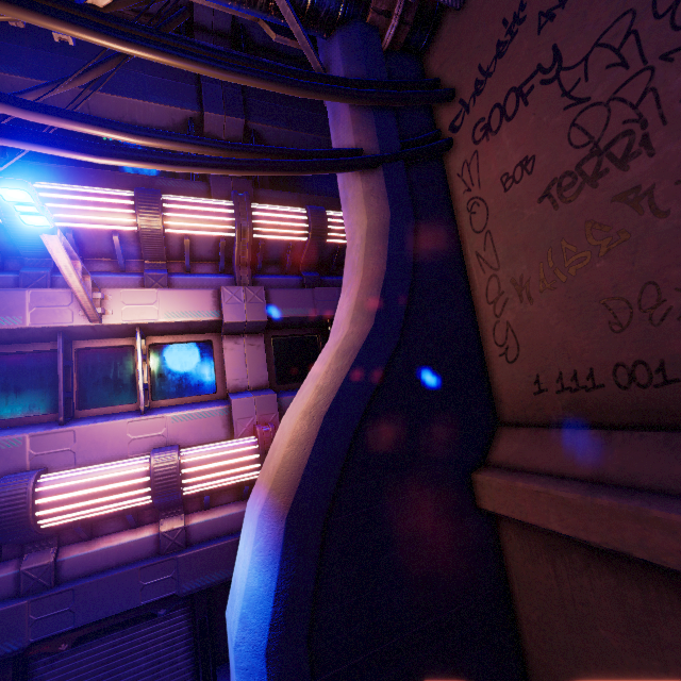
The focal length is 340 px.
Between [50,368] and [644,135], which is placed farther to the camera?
[50,368]

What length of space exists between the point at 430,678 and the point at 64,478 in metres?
5.50

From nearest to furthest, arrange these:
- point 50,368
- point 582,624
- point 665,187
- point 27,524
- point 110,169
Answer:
1. point 665,187
2. point 582,624
3. point 27,524
4. point 50,368
5. point 110,169

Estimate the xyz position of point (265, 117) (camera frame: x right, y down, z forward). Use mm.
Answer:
(-1792, -5324, 8133)

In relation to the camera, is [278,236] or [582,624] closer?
[582,624]

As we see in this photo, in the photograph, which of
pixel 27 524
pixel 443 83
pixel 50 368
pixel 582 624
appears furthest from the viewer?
pixel 50 368

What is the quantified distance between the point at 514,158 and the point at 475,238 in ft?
3.74

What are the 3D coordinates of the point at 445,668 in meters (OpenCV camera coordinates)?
(1.23, 3.84, 3.99)

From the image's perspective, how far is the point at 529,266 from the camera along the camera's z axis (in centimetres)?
446

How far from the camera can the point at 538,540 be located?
4125 millimetres

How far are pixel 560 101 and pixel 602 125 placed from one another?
66 cm

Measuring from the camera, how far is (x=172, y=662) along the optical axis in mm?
5887

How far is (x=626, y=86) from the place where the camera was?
11.1 feet

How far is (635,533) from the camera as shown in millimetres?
2971

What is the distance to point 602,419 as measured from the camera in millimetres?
3795

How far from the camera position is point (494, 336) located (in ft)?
16.5

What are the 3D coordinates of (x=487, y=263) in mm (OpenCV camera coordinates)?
(2186, -1144, 5051)

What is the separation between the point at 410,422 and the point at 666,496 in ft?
8.03

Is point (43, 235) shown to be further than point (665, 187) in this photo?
Yes

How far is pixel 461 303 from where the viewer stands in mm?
5242

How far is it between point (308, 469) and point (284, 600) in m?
1.18

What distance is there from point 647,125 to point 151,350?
7942mm

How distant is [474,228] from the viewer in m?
5.24
